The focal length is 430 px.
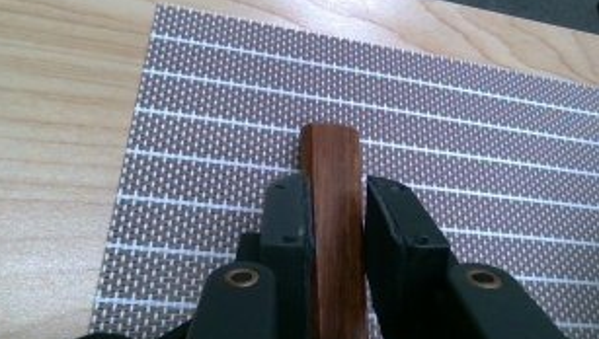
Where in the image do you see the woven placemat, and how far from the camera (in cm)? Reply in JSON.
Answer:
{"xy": [519, 150], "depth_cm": 14.4}

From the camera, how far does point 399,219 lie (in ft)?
0.27

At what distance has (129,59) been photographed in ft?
0.41

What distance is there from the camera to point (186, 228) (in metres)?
0.11

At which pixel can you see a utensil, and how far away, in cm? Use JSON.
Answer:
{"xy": [332, 277], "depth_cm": 8.7}

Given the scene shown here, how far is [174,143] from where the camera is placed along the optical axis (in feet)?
0.39

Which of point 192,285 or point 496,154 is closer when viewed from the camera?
point 192,285

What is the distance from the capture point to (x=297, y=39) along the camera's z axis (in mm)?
142

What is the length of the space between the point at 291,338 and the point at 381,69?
0.10 metres

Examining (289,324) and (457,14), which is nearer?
(289,324)

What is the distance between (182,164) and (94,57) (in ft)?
0.14

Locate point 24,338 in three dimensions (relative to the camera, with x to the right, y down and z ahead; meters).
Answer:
(-0.061, 0.037, 0.091)

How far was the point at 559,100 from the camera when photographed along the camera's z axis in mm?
158

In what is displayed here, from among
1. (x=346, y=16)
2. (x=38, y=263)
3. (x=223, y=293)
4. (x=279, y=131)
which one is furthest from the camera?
(x=346, y=16)

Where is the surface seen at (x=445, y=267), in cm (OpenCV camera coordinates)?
(2.6, 1.7, 7.4)

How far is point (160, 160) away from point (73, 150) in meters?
0.02

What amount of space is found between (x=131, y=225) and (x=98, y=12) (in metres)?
0.07

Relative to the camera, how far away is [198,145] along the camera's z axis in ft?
0.39

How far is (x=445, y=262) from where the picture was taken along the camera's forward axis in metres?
0.07
